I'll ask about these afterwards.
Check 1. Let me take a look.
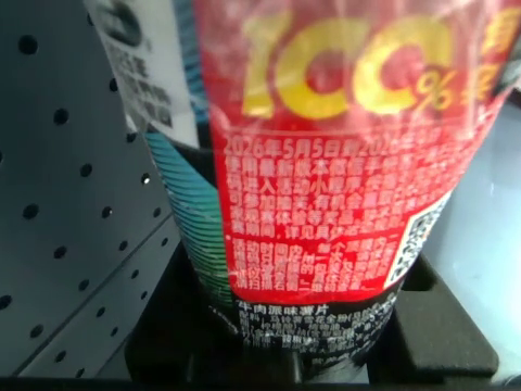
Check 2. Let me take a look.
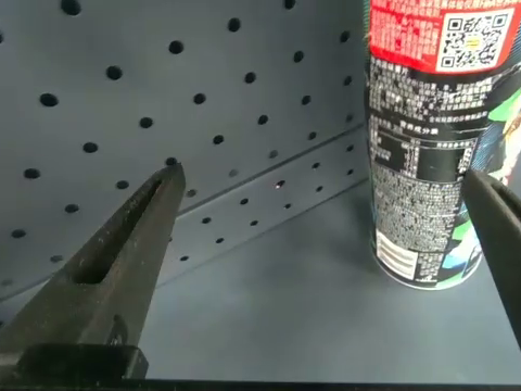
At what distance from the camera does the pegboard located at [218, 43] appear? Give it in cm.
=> 14.5
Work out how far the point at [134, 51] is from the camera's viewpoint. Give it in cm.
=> 13.7
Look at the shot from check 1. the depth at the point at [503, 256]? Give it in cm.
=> 26.8
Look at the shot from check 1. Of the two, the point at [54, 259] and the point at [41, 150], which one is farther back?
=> point at [54, 259]
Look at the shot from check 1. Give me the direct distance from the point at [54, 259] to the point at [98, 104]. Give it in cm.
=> 6.3
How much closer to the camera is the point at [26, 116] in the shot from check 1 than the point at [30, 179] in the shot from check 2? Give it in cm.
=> 4.9
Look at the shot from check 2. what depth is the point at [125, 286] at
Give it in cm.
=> 8.7
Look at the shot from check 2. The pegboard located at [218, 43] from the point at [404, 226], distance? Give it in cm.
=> 11.5
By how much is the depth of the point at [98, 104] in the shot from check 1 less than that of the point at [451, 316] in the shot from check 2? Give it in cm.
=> 6.3
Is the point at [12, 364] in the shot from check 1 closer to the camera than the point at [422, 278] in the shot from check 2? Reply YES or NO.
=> YES
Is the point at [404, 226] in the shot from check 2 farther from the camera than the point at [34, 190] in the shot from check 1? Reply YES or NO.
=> YES
